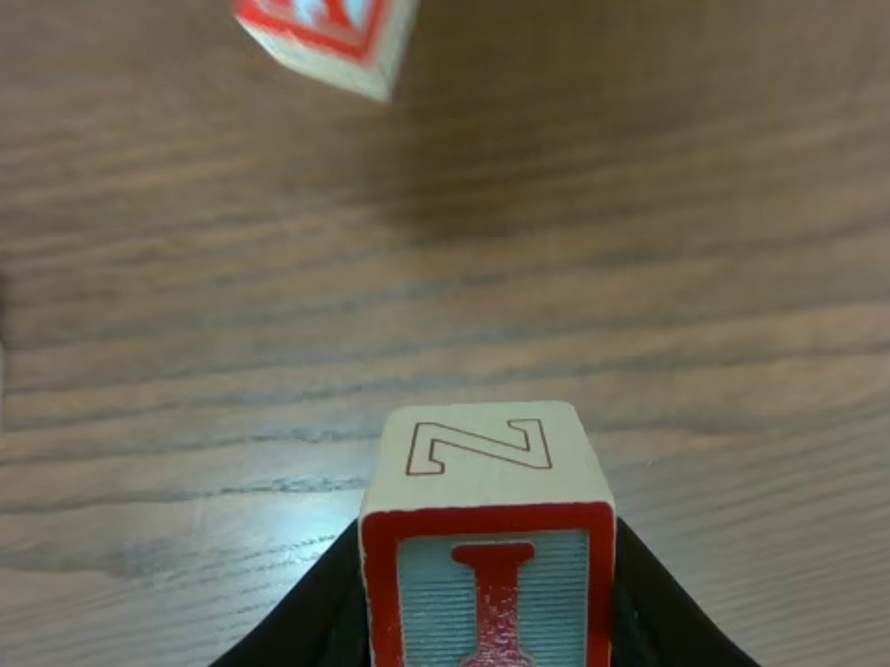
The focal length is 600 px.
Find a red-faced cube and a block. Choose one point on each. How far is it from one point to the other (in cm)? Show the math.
Red-faced cube: at (334, 37), depth ≈ 12.7 cm
Block: at (486, 527), depth ≈ 7.0 cm
Gap across the image ≈ 9.1 cm
Depth gap = 12.7 − 7.0 = 5.7 cm
Distance = √(gap across the image² + depth gap²) = √(9.1² + 5.7²) = 10.7 cm
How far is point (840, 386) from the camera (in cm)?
17.5
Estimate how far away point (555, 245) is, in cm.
16.4
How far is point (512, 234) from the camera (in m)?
0.163
